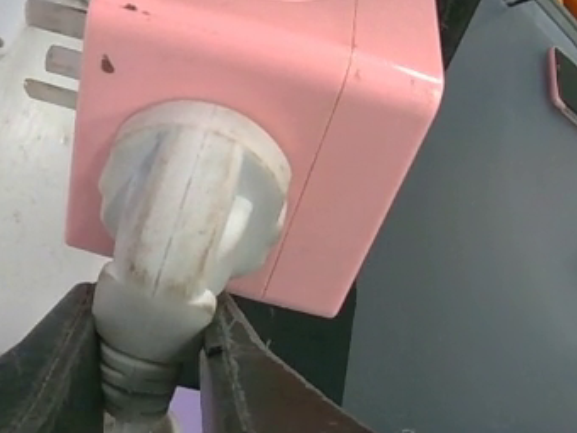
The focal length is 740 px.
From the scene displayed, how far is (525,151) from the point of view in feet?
2.523

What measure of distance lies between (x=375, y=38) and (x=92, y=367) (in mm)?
72

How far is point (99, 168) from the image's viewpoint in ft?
0.426

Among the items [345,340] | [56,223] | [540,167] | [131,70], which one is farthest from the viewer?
[540,167]

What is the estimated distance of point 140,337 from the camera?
0.120 metres

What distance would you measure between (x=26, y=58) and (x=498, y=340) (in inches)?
17.63

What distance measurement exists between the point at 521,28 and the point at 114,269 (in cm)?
79.9

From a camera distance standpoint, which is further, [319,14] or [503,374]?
[503,374]

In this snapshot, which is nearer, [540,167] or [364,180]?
[364,180]

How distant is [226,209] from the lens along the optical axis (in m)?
0.119

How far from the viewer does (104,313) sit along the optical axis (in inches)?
4.70

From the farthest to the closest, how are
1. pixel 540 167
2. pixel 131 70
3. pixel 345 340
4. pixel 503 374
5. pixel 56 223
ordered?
pixel 540 167 → pixel 503 374 → pixel 345 340 → pixel 56 223 → pixel 131 70

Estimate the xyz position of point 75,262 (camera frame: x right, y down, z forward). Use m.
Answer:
(-0.110, 0.024, 0.367)

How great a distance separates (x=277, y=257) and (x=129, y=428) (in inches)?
1.66

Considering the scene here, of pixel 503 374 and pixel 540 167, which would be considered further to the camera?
pixel 540 167

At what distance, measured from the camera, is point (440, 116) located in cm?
66.7

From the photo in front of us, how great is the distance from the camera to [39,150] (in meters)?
0.368

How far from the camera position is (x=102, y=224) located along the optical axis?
5.40 inches

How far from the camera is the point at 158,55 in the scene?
0.118 meters

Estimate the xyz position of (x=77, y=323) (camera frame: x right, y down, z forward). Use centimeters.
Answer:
(-3.5, 1.8, 11.7)

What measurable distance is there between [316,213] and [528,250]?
62.4 centimetres

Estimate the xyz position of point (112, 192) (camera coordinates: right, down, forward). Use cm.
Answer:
(-3.0, -0.4, 12.2)

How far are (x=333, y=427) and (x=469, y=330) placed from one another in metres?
0.553
